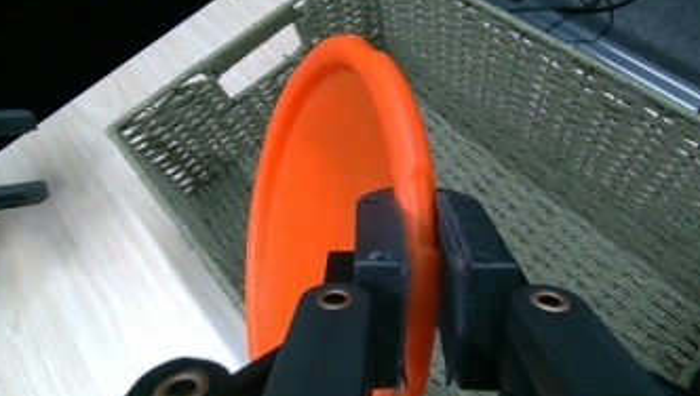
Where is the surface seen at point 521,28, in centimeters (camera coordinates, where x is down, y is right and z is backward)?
(-11.6, 11.8, -30.6)

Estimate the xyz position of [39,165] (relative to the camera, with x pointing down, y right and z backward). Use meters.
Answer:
(-0.036, -0.340, -0.513)

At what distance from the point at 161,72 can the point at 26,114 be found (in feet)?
0.478

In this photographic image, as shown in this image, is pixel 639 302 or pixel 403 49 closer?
pixel 639 302

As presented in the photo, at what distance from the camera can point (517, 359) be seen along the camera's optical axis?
0.067 m

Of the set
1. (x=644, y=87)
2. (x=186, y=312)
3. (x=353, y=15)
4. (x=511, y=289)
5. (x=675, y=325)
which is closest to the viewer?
(x=511, y=289)

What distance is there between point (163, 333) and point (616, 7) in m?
1.571

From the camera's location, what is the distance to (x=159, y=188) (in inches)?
12.28

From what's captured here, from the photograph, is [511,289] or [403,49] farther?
[403,49]

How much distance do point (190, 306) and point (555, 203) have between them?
315mm

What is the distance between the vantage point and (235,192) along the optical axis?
1.415ft

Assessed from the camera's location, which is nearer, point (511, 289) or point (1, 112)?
point (511, 289)

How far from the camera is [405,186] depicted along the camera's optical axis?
97mm

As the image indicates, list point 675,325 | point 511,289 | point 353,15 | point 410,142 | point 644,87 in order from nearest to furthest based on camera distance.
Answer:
point 511,289
point 410,142
point 644,87
point 675,325
point 353,15

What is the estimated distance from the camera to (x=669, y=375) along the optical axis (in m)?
0.295

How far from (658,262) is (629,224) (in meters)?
0.034

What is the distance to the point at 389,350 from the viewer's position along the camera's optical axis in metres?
0.076

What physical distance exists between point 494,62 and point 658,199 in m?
0.156

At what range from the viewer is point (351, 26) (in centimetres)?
42.8

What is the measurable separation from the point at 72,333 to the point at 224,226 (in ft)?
0.519

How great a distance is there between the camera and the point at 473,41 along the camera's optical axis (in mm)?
359

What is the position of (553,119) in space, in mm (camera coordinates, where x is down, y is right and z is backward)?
(-61, 157, -345)

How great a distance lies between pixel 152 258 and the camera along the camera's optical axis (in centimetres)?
42.5
